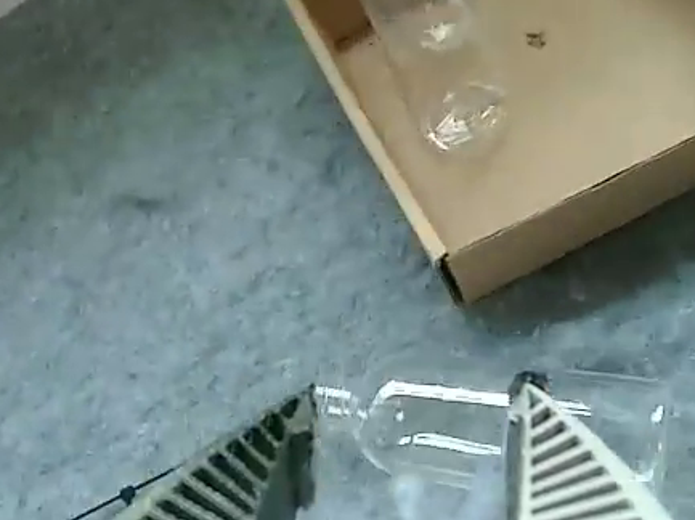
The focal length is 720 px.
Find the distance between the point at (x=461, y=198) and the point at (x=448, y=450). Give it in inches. 3.9
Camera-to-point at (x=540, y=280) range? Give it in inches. 10.4
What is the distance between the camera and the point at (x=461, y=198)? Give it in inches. 11.3
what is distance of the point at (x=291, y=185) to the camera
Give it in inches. 12.6
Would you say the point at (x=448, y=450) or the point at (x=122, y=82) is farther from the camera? point at (x=122, y=82)
